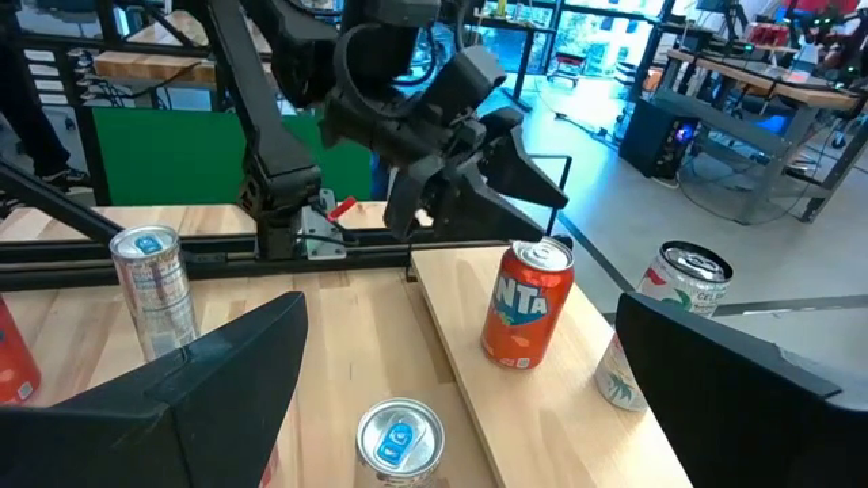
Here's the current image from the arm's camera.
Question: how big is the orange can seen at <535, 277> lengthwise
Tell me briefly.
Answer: I'd say 130 millimeters.

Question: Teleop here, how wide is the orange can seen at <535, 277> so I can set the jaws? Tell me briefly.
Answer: The orange can seen at <535, 277>: about 61 millimeters.

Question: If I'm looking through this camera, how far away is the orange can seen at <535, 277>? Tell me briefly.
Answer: Looks like 374 millimeters.

